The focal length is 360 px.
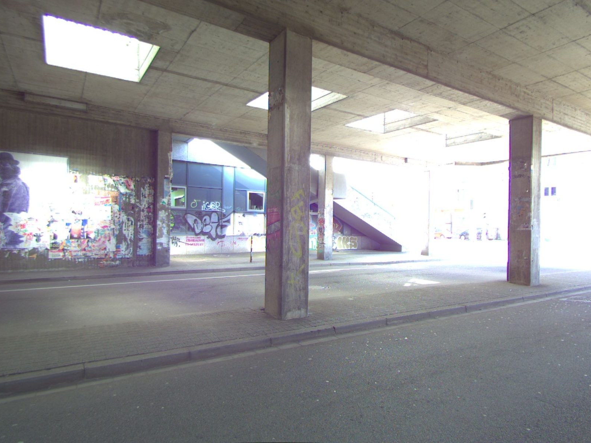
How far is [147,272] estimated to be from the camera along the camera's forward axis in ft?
35.6

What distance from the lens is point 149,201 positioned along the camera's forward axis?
12.1 metres

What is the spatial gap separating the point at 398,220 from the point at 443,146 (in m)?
8.35

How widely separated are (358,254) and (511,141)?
9169 mm

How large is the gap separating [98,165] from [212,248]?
22.5 ft

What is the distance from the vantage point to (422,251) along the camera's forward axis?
19994 mm

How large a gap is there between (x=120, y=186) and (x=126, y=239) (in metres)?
1.65

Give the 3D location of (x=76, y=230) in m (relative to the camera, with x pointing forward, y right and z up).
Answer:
(10.93, -6.75, -0.26)

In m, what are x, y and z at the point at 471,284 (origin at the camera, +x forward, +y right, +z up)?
(8.57, 4.05, -1.41)

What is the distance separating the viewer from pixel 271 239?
213 inches

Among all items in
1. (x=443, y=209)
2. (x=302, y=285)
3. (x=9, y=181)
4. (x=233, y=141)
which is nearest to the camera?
(x=302, y=285)

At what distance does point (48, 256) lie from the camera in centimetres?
1046

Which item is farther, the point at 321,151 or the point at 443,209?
the point at 443,209

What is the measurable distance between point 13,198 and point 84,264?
2.61 m

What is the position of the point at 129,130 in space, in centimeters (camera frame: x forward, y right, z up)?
(1174, -545, 287)

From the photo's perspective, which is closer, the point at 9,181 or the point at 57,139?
the point at 9,181

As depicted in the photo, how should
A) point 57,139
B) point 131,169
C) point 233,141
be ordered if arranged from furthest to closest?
point 233,141, point 131,169, point 57,139

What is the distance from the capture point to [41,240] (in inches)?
411

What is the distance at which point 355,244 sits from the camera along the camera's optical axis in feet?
72.1

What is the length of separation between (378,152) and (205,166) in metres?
8.30

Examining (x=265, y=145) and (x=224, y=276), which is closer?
(x=265, y=145)

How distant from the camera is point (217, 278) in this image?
976 cm

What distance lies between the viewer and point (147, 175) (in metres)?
12.1
